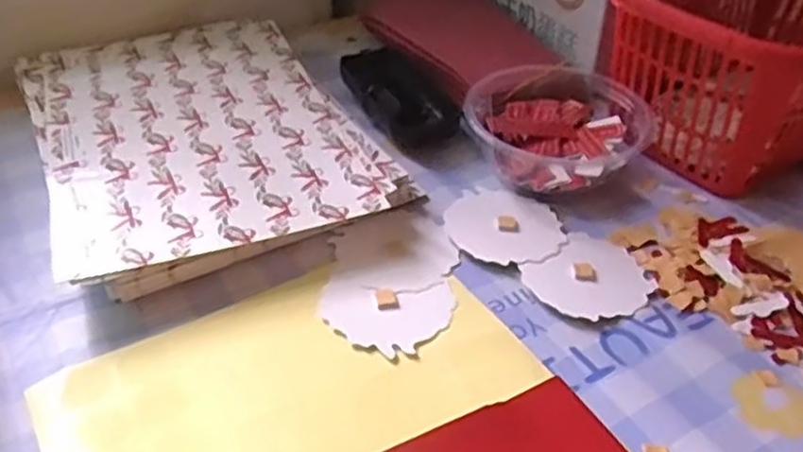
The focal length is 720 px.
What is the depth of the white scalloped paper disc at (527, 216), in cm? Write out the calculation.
Endpoints: (444, 211), (558, 251)
True size ~ 7.2 cm
Apparent size = sqrt((558 - 444)**2 + (251 - 211)**2) = 121 px
Depth = focal length * true size / apparent size = 720 * 7.2 / 121 = 42.8 cm
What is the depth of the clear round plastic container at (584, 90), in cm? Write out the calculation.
Endpoints: (468, 128), (655, 128)
True size ~ 12.3 cm
Apparent size = 655 - 468 = 187 px
Depth = focal length * true size / apparent size = 720 * 12.3 / 187 = 47.4 cm
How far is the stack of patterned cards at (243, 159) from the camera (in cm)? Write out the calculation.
Endpoints: (51, 263), (424, 193)
True size ~ 25.0 cm
Apparent size = sqrt((424 - 51)**2 + (263 - 193)**2) = 380 px
Depth = focal length * true size / apparent size = 720 * 25.0 / 380 = 47.4 cm
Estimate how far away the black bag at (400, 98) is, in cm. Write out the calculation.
Endpoints: (345, 55), (441, 141)
True size ~ 9.3 cm
Apparent size = sqrt((441 - 345)**2 + (141 - 55)**2) = 129 px
Depth = focal length * true size / apparent size = 720 * 9.3 / 129 = 51.9 cm
